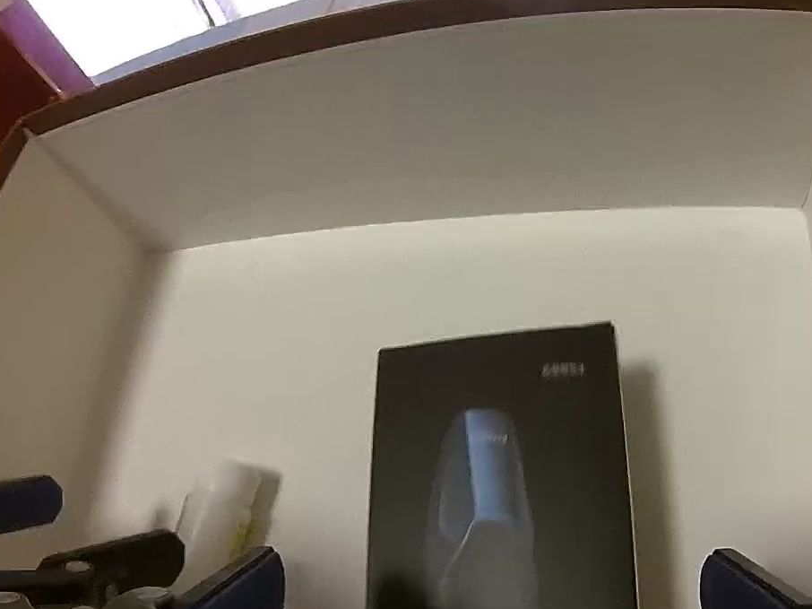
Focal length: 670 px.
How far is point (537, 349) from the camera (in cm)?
20.9
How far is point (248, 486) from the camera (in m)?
0.240
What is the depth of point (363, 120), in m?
0.237
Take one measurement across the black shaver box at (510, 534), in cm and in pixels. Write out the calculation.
Real span ≈ 7.8 cm
Edges: (368, 542), (632, 529)
Span in the image = √((632 − 368)² + (542 − 529)²) = 264 px
